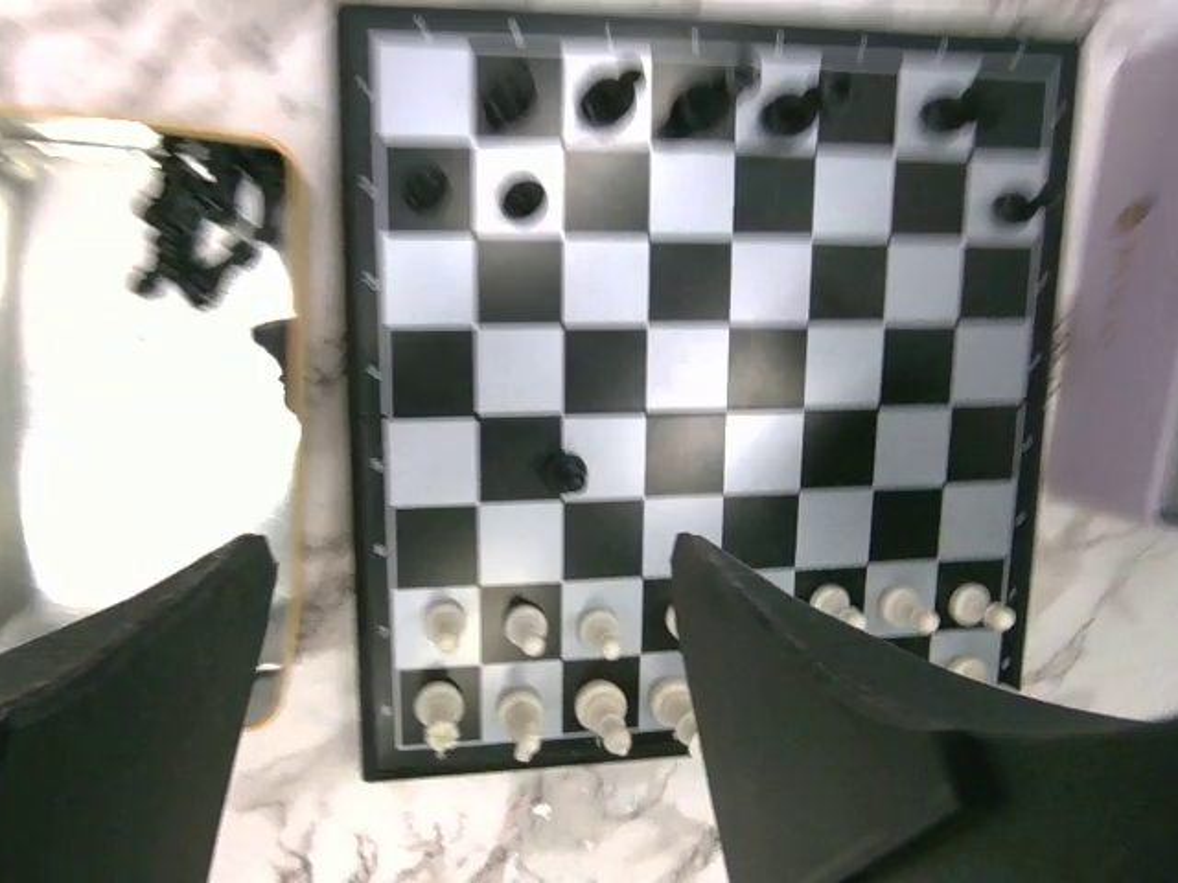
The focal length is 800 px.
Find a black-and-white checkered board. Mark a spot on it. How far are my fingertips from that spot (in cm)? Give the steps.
Where the fingertips would meet: pixel (469, 552), depth ≈ 14.9 cm
Black-and-white checkered board: pixel (751, 326), depth ≈ 29.9 cm
Ahead = object depth - fingertip depth = 29.9 - 14.9 = 15.0 cm
Right of the fingertips ≈ 9.9 cm
Down from the fingertips ≈ -6.6 cm
Total distance = sqrt(ahead^2 + right^2 + down^2) = sqrt(15.0^2 + 9.9^2 + (-6.6)^2) = 19.1 cm
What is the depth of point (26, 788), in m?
0.070
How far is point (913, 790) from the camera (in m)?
0.061
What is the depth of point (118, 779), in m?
0.087
